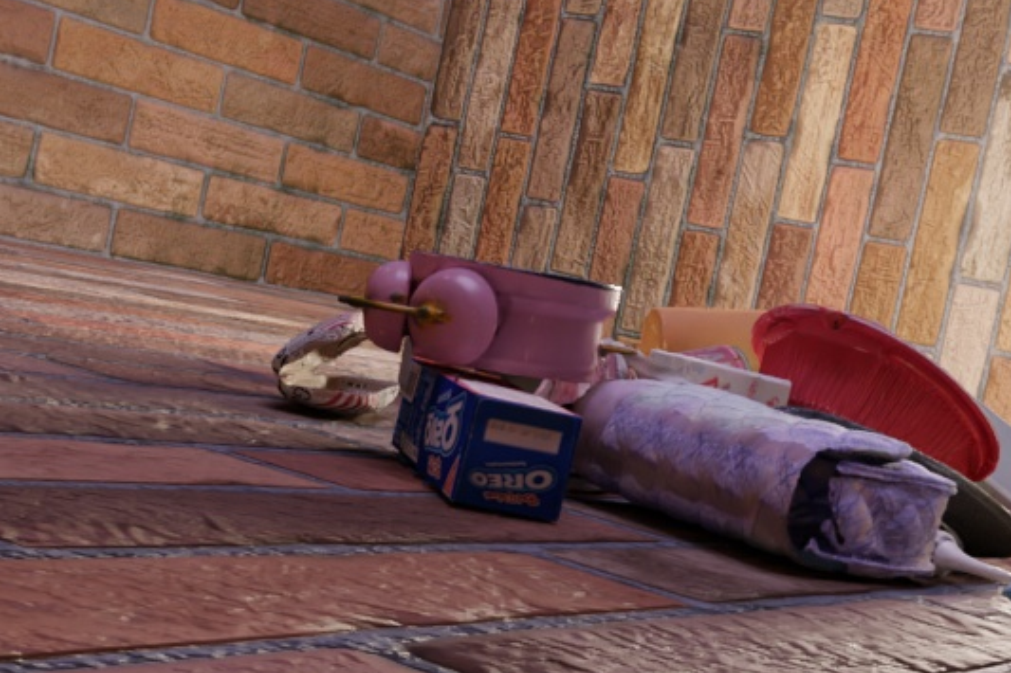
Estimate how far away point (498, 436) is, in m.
0.89
